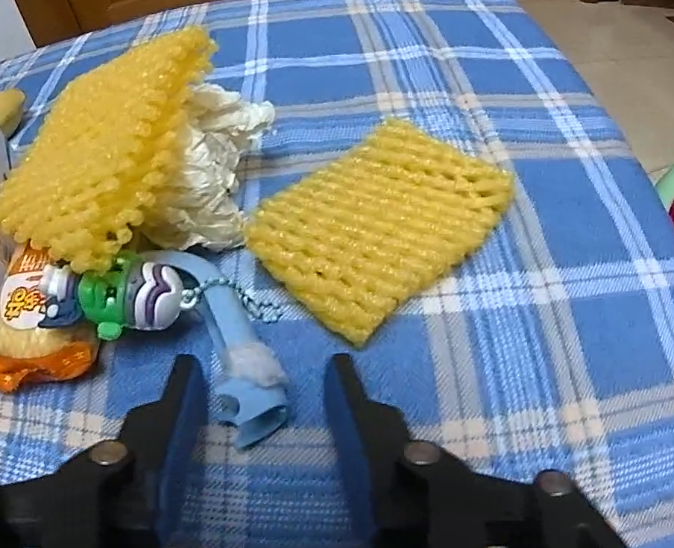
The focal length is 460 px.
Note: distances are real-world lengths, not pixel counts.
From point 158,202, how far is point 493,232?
11.6cm

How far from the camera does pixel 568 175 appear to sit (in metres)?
0.17

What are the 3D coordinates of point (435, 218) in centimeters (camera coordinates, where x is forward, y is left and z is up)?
(14.8, -3.3, 1.8)

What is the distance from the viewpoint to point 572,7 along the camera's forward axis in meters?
1.56

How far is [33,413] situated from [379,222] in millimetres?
134

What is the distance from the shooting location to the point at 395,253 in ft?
0.46

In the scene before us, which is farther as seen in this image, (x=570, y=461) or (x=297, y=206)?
(x=297, y=206)

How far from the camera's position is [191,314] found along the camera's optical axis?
0.15m

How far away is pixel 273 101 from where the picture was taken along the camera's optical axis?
0.21 meters

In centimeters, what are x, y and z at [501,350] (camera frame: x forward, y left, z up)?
(13.5, -5.2, -2.4)

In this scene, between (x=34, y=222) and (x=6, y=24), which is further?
(x=6, y=24)

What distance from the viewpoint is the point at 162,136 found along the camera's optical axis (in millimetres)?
123

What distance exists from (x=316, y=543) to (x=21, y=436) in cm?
10.3

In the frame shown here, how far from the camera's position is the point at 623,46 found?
4.470ft

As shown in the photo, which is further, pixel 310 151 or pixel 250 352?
pixel 310 151

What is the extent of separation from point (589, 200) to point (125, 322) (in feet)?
0.58

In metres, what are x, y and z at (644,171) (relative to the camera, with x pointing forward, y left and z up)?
(0.175, -0.146, 0.044)

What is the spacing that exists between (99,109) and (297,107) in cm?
10.4

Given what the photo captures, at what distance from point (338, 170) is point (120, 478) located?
123 mm

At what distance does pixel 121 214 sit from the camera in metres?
0.11

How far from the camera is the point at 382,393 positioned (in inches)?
5.13

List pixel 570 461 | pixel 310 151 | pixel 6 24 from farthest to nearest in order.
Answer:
pixel 6 24 > pixel 310 151 > pixel 570 461

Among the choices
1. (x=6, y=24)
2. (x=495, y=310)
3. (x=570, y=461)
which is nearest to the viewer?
(x=570, y=461)
